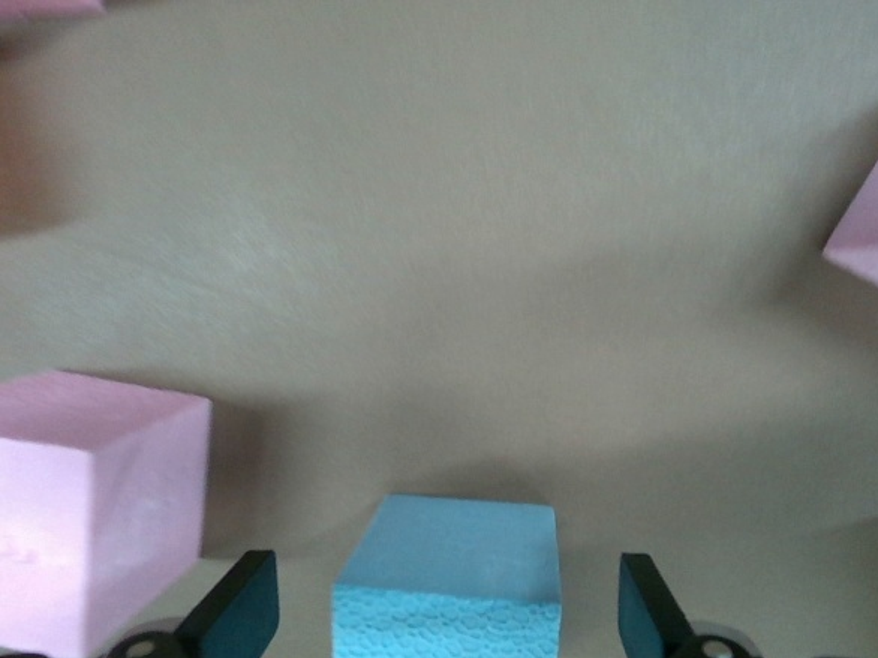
Q: After img = np.fliplr(img), which side of the pink block near <101, 456> is the blue block near <447, 588> on, left or right?
A: left
Q: If you extend the line from the blue block near <447, 588> through the pink block near <101, 456> beyond the pink block near <101, 456>, does it keep heading left or right horizontally?
A: left
Q: Treating the picture as a map oriented with north at the top, which is further south: the pink block near <101, 456> or the blue block near <447, 588>?
A: the blue block
